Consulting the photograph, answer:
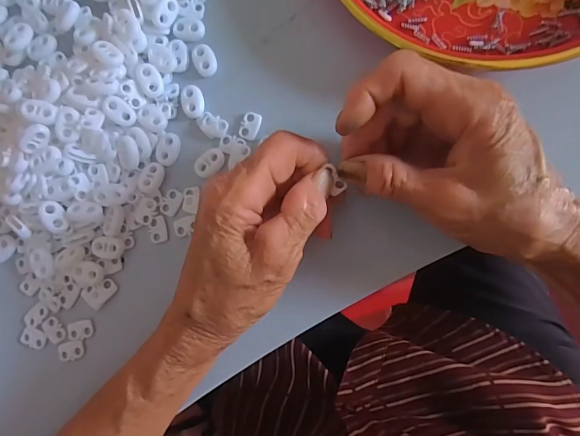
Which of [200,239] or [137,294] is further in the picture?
[137,294]

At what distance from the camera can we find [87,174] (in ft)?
0.863

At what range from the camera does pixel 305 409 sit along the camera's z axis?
384 millimetres

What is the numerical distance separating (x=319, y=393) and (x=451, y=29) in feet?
1.086

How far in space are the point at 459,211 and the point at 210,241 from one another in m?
0.117

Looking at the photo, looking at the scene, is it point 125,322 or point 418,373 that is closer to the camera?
point 125,322

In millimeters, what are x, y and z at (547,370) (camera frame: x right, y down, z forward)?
(236, 140, 362)

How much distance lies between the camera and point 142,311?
273 millimetres

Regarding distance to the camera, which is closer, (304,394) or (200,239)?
(200,239)

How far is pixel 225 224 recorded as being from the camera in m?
0.190

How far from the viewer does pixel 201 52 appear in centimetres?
26.6

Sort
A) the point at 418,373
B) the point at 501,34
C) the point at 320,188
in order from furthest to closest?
the point at 418,373, the point at 501,34, the point at 320,188

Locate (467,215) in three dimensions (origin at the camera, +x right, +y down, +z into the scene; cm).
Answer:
(8.1, -0.1, 17.9)

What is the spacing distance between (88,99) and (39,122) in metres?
0.033

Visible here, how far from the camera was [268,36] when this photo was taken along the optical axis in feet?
0.874

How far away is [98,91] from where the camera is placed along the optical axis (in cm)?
25.8

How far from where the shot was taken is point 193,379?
0.734 ft

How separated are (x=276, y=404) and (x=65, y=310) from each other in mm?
222

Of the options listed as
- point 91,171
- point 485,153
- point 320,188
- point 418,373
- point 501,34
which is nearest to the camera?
point 485,153

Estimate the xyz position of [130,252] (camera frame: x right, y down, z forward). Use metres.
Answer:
(-0.111, 0.024, 0.273)

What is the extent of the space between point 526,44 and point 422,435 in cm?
29.1

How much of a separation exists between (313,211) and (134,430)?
0.156 metres

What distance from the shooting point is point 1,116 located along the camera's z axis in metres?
0.273
